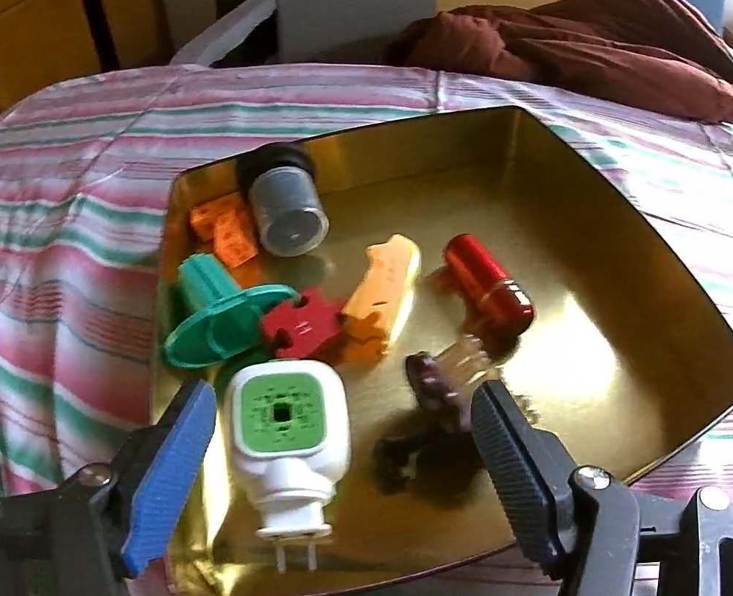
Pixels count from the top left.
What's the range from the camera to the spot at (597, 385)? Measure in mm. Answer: Roughly 230mm
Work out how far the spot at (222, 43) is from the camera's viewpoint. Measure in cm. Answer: Roughly 70.0cm
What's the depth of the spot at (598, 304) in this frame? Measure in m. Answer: Roughly 0.263m
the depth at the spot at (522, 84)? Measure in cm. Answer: Roughly 46.7cm
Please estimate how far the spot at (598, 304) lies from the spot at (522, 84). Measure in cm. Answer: Roughly 32.8cm
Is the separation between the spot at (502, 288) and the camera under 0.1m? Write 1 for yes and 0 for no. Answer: 0
